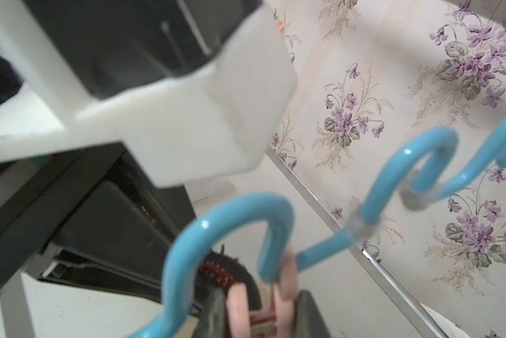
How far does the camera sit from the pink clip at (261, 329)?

The camera is 87 mm from the pink clip at (261, 329).

